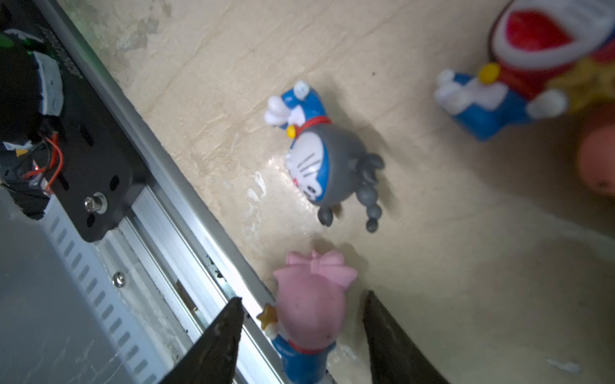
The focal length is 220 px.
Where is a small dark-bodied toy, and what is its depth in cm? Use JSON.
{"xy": [332, 167], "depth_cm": 6.8}
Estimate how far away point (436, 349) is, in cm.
9.1
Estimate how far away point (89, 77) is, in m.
0.14
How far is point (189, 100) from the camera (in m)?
0.12
